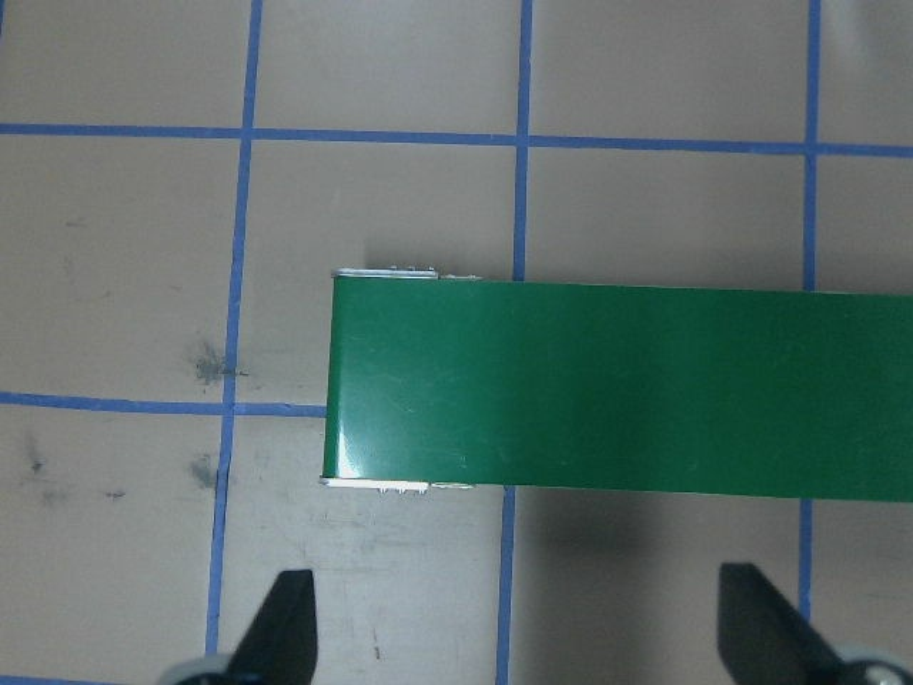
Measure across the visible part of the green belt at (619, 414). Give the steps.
Actual span ≈ 14.9 cm
Edge pixels: (617, 489), (623, 286)
Span in the image = sqrt((623 - 617)^2 + (489 - 286)^2) = 203 px
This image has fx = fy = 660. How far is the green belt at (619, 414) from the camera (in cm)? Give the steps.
Depth = focal length * actual span / span in the image = 660 * 14.9 / 203 = 48.4 cm
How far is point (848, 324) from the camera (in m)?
0.483
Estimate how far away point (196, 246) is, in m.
0.579
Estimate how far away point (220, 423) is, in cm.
56.6
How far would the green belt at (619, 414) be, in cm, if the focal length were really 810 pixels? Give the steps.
Depth = focal length * actual span / span in the image = 810 * 14.9 / 203 = 59.5 cm
